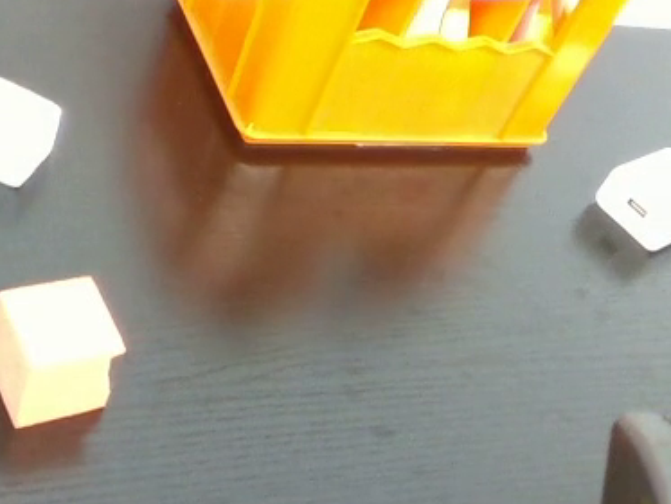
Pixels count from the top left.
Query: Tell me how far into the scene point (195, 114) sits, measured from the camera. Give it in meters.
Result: 0.586
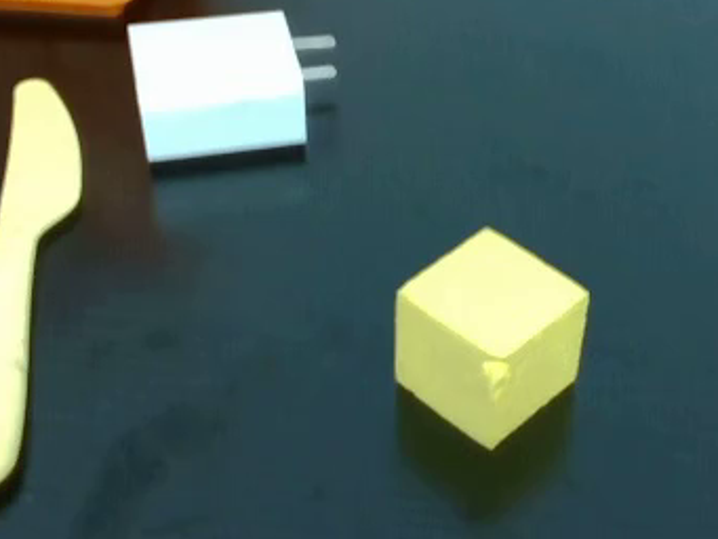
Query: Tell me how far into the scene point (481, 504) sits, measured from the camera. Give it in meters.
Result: 0.322
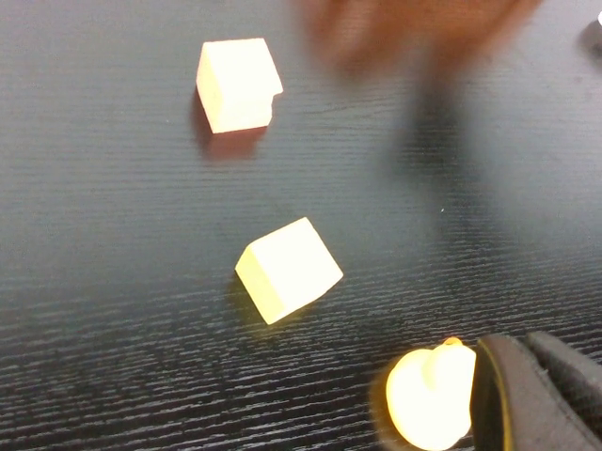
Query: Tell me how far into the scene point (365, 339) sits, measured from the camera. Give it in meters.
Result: 0.319
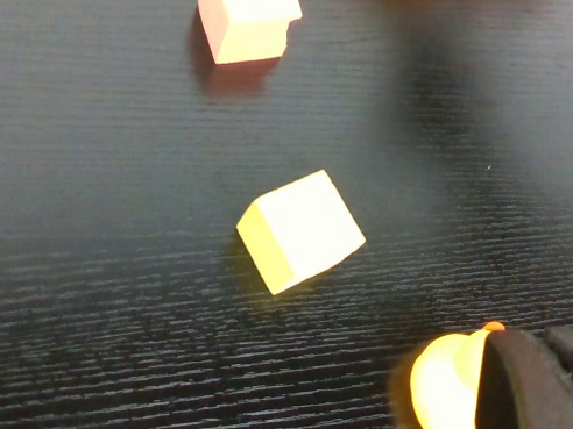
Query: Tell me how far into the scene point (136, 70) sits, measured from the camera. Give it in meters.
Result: 0.344
